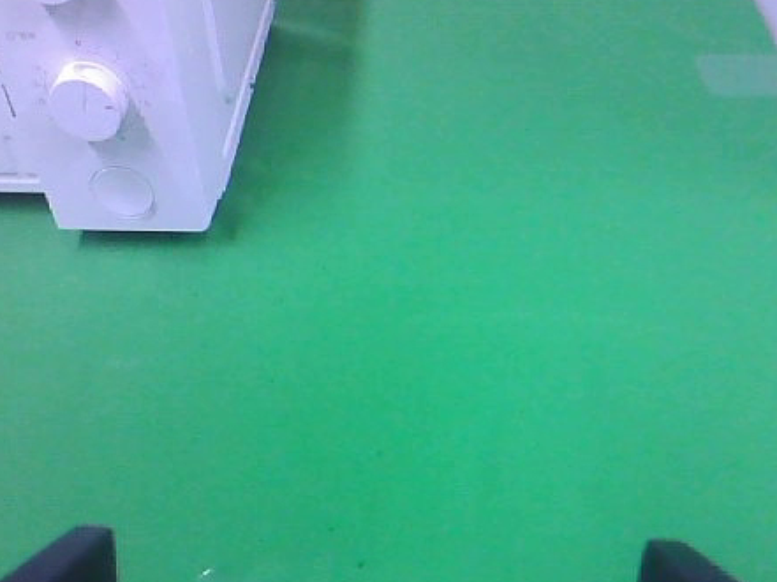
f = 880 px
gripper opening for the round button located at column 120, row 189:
3 cm
